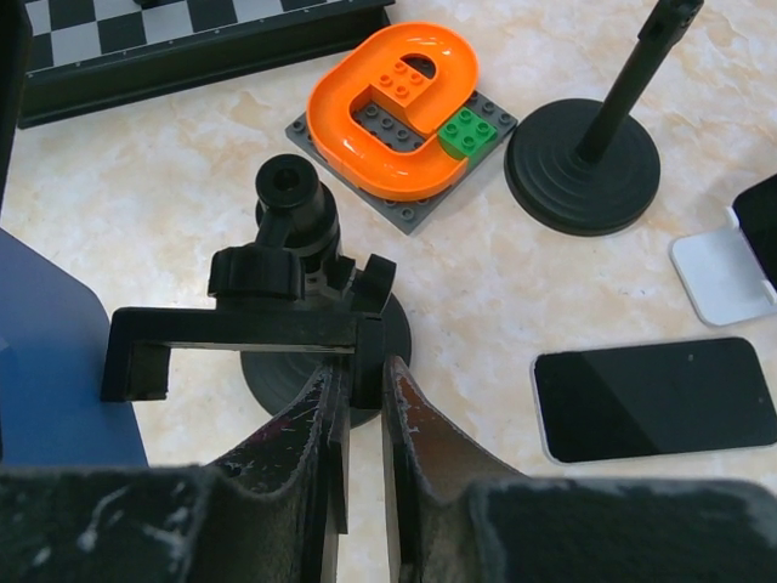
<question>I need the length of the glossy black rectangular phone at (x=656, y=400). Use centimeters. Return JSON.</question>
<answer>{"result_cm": 14.5}</answer>
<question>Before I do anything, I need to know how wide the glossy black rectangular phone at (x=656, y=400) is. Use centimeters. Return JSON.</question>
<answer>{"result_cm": 6.8}</answer>
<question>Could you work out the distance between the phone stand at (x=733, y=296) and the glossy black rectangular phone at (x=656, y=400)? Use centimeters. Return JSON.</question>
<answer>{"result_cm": 9.5}</answer>
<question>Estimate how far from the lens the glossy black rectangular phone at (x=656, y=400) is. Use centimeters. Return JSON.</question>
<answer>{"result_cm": 33.2}</answer>
